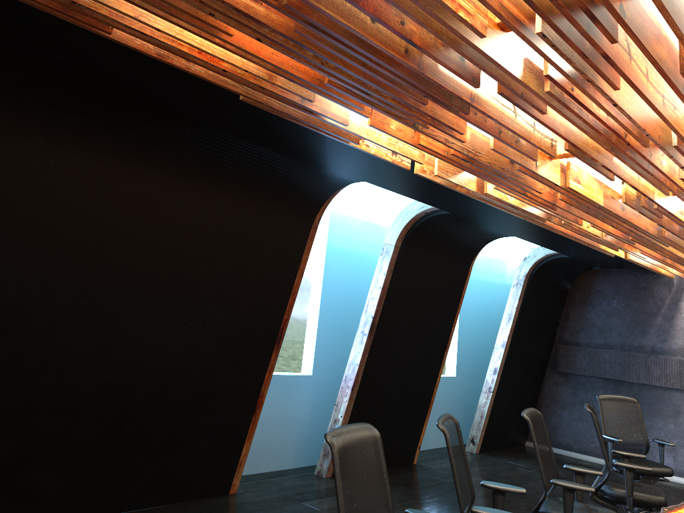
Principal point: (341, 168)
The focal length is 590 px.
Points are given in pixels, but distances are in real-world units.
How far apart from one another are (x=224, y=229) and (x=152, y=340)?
1.07 m

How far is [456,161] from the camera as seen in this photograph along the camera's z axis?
161 inches

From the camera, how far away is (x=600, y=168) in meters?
3.94

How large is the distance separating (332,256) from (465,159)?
4.03 meters

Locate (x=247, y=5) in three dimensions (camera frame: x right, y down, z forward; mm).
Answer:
(-380, -658, 2357)

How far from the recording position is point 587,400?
9598 mm

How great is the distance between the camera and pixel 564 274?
9.81m

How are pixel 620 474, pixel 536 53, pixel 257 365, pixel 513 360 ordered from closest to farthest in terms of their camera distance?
pixel 536 53, pixel 257 365, pixel 620 474, pixel 513 360

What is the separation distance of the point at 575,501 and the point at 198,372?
327 centimetres

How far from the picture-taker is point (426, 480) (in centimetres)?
702

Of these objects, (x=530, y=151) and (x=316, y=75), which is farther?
(x=530, y=151)

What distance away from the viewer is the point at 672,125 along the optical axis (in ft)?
9.92

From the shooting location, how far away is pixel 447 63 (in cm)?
265

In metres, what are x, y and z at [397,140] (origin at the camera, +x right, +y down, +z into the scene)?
(0.39, -0.19, 4.05)

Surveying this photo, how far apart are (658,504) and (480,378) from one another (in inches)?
204

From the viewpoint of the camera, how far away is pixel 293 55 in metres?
2.72

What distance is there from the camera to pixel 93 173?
14.1 feet

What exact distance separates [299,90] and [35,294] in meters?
2.53

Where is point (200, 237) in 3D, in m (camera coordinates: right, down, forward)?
(-1.20, 0.59, 5.00)

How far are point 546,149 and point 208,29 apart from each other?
7.29 ft

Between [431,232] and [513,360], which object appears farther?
[513,360]

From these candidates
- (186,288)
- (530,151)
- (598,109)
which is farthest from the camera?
(186,288)

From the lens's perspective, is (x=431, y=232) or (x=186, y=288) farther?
(x=431, y=232)
